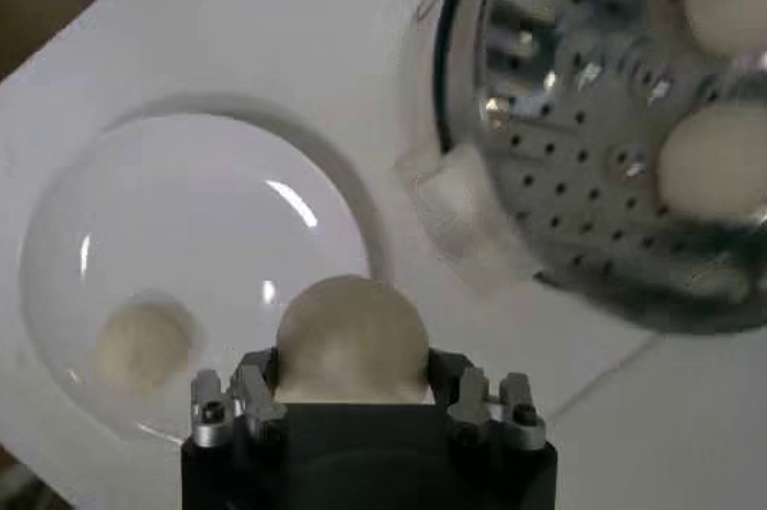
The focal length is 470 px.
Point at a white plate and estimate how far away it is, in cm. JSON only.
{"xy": [192, 218], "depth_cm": 43.4}
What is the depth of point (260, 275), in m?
0.453
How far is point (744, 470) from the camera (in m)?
0.372
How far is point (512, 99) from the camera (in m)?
0.301
